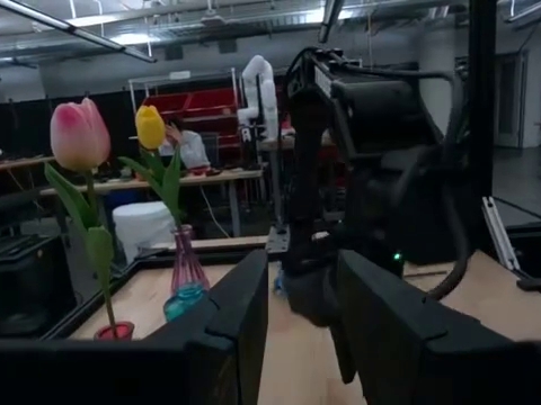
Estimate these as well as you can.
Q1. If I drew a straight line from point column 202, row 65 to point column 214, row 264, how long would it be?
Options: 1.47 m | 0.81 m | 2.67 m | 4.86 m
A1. 4.86 m

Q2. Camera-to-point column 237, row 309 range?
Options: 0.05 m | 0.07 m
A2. 0.07 m

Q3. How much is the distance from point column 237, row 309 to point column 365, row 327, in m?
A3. 0.03 m.

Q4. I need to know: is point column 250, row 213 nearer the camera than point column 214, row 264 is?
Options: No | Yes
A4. No

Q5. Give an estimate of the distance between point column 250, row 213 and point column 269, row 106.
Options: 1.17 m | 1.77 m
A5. 1.17 m

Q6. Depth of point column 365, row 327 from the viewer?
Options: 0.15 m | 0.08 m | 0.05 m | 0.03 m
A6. 0.08 m

